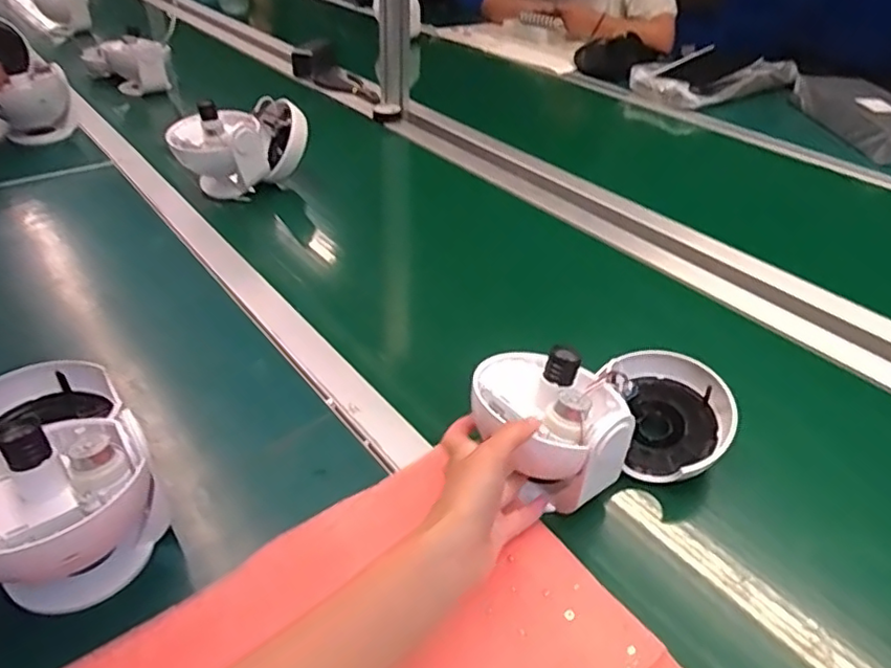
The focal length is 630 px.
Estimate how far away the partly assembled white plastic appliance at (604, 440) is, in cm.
49.9
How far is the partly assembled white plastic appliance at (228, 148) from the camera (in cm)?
87.7
